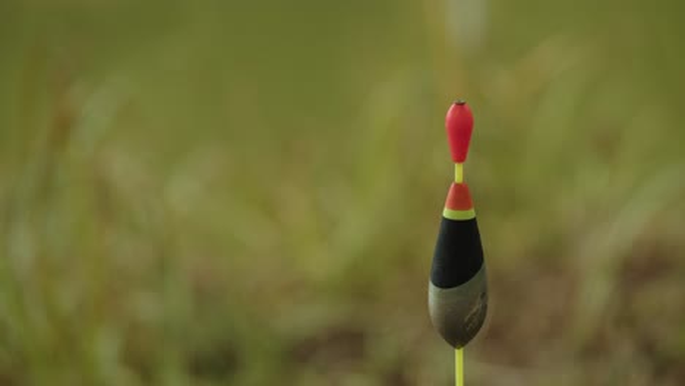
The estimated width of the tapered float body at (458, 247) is 0.013 m.
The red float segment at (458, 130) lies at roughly 0.331 m from the camera.
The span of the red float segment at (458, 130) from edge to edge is 0.006 m.
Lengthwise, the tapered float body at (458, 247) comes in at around 0.065 m.
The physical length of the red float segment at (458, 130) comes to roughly 0.016 m.
